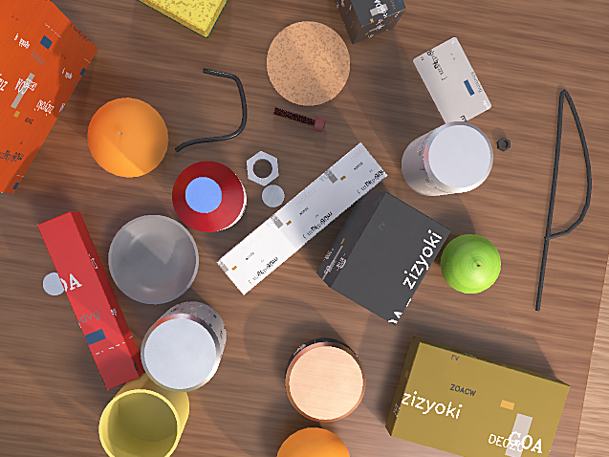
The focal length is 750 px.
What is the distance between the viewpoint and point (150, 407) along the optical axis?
800 mm

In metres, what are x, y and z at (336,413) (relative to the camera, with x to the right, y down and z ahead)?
(0.033, 0.193, 0.780)

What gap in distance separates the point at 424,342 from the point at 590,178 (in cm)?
25.9

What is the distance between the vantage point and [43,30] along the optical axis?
63.9 cm

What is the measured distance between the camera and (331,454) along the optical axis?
74.9cm

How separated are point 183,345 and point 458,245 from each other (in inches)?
11.69

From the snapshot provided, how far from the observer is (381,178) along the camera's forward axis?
77.5 cm

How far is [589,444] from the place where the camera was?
62.14 inches

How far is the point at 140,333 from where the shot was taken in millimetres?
803

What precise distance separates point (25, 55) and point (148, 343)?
0.893 ft

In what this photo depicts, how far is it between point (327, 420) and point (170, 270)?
0.229 meters

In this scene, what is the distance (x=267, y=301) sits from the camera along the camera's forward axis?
80.9cm

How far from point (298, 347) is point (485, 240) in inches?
8.95

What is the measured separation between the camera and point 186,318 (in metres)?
0.696

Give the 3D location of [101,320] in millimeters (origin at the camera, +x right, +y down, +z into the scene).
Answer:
(-205, 93, 760)

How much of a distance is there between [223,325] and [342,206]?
176 mm

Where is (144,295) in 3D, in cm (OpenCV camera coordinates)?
(-16.8, 7.1, 78.9)

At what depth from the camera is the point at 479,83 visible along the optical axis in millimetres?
817
